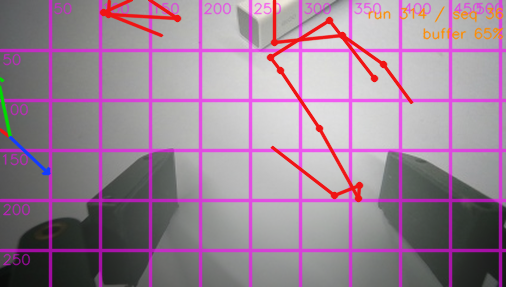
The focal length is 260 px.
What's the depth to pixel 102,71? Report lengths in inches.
5.4 inches.

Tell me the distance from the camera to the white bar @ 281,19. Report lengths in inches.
5.3 inches.

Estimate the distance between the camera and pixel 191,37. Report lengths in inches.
5.9 inches.

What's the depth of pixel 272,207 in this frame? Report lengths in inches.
4.0 inches.

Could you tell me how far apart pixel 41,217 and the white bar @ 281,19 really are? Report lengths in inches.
5.5 inches.

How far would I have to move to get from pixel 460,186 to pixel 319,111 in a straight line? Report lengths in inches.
2.6 inches.

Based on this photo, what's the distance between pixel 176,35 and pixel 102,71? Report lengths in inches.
1.8 inches.

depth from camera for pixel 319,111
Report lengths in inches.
4.8 inches.

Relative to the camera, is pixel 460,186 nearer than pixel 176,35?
Yes.

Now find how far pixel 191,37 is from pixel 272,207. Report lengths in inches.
4.2 inches.

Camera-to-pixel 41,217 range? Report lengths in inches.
4.0 inches.

